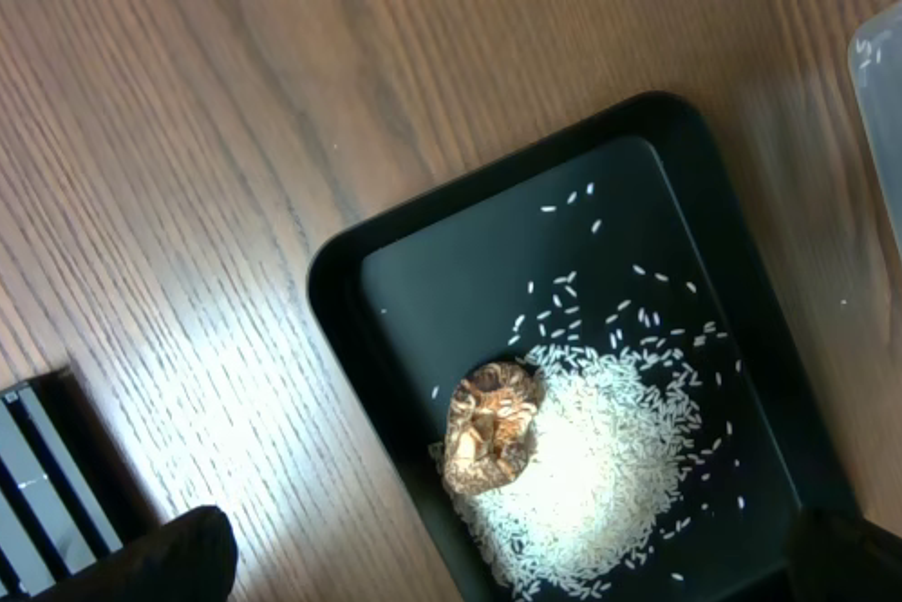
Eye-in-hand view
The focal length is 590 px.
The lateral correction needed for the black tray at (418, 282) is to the left.
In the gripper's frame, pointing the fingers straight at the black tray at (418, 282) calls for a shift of 4.5 cm to the left and 3.4 cm down.
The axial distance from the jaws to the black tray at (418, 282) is 19.4 cm.
